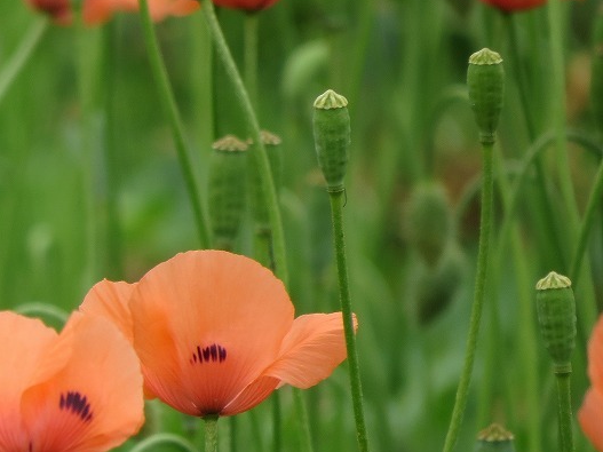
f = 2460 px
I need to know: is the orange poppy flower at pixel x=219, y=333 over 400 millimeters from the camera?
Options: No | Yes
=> Yes
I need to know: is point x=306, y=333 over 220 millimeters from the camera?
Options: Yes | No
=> Yes
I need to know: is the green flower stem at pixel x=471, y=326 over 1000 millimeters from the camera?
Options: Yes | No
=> No
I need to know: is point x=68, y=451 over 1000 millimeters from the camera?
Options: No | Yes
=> No
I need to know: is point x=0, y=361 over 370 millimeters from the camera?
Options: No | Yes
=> Yes
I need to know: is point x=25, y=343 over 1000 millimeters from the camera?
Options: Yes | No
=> No
